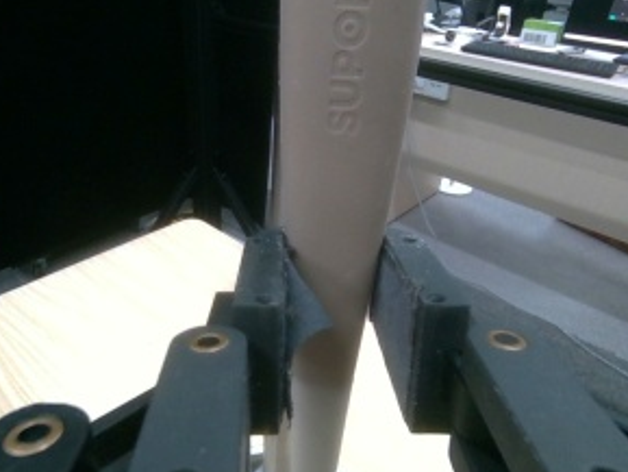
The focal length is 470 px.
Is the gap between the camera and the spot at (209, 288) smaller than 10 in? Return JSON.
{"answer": false}

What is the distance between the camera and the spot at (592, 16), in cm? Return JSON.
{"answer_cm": 186.3}

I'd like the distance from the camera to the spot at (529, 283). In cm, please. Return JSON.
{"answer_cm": 204.2}

